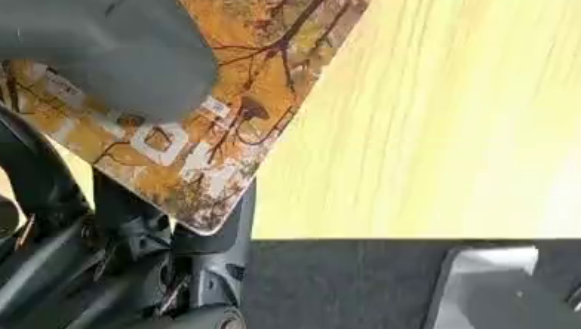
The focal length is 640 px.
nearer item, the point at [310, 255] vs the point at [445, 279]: the point at [310, 255]
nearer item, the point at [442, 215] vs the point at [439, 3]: the point at [439, 3]
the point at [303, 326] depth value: 1.25 m
